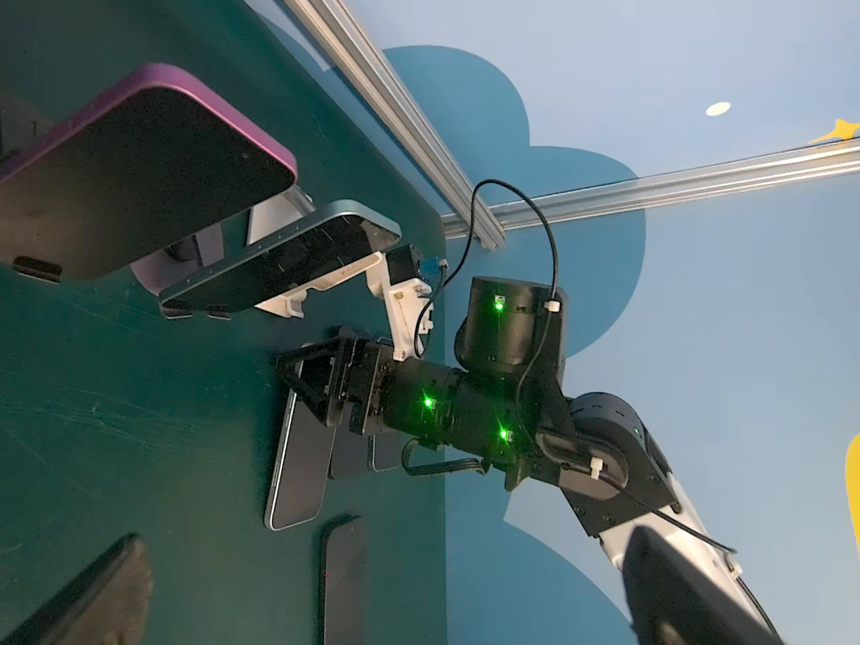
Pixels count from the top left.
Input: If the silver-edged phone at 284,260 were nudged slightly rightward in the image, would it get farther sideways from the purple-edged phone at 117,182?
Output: yes
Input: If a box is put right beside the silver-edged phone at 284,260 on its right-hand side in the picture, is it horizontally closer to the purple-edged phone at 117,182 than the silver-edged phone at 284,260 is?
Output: no
